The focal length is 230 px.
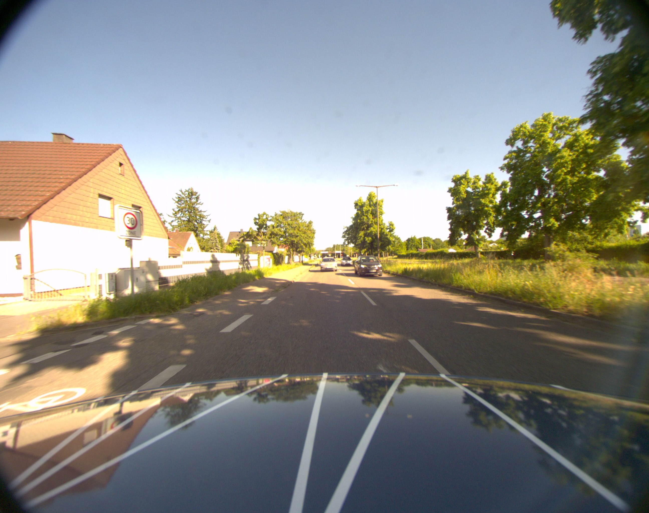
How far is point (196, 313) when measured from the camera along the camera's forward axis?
7.50 metres

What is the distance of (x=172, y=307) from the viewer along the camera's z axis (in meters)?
7.23

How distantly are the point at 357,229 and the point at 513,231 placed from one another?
2078cm

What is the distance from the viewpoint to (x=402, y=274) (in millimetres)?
16294

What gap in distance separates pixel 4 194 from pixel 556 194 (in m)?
38.3

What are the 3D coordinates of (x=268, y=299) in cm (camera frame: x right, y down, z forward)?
(-239, 169, 958)

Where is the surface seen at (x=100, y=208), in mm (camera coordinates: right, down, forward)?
(-11505, -2564, 11645)

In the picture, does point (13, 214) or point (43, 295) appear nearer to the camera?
point (13, 214)

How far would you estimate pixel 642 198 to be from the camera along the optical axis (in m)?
3.84

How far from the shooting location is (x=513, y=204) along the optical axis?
2750 centimetres

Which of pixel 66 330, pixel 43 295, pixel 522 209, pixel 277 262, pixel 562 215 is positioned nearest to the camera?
pixel 66 330

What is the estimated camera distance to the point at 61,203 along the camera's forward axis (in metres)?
9.56

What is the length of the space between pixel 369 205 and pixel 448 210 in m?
12.9

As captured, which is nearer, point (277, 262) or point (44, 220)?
point (44, 220)

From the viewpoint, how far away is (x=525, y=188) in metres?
22.2

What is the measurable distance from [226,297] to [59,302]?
585 centimetres

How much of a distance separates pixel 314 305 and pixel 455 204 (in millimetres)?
37278

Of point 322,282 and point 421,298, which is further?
point 322,282

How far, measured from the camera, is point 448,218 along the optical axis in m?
37.0

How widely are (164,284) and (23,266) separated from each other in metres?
4.64

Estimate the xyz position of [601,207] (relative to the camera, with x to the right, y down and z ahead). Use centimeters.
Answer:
(1938, -363, 1605)

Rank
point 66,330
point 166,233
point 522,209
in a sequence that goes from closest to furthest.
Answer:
1. point 66,330
2. point 166,233
3. point 522,209

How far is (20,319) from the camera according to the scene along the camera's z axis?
6607 millimetres
